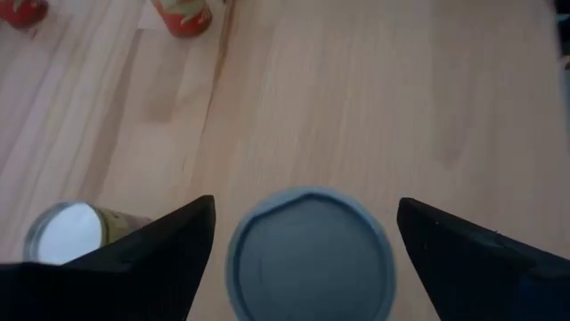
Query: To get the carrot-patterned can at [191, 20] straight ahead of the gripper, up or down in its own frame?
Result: Up
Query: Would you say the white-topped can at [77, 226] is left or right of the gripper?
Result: Left
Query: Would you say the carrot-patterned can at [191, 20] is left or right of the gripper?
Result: Left
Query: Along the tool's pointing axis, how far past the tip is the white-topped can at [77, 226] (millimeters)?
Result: ~110mm
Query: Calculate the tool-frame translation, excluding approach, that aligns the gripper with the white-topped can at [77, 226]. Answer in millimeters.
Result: 187mm left, 77mm down
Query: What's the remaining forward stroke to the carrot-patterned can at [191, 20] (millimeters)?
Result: ~345mm
